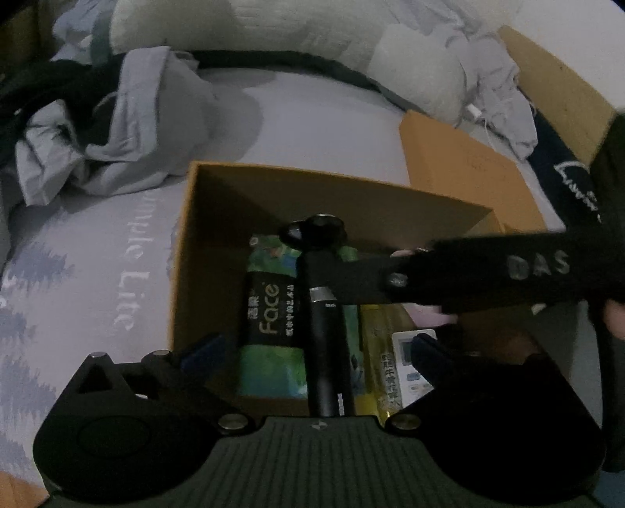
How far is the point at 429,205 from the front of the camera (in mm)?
260

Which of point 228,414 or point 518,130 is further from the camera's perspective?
point 518,130

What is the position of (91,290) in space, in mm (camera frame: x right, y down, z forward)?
(-228, 24, 222)

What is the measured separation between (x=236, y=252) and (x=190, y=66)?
1.243 feet

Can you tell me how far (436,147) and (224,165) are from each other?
38.7 cm

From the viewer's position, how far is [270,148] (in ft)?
1.288

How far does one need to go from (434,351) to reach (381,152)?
1.378 ft

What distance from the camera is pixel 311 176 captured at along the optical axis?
0.212 m

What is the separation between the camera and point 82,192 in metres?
0.265

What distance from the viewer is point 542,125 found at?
0.726m

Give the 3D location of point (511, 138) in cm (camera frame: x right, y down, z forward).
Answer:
(60.8, -41.4, 72.8)

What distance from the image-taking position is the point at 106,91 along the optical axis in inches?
8.82

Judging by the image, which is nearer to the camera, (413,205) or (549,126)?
(413,205)

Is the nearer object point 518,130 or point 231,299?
point 231,299

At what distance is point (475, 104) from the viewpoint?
28.98 inches

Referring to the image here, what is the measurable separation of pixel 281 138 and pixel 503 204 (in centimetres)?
38.0

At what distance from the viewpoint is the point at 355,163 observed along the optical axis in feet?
1.398

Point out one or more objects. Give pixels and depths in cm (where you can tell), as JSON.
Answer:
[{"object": "yellow pack", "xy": [379, 351], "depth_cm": 25.2}, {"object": "black electric shaver", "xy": [324, 312], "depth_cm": 19.8}, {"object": "black bar", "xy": [488, 273]}, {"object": "white remote", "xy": [406, 359]}, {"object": "open orange cardboard box", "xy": [184, 250]}, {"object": "box lid", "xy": [465, 164], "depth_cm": 44.3}]
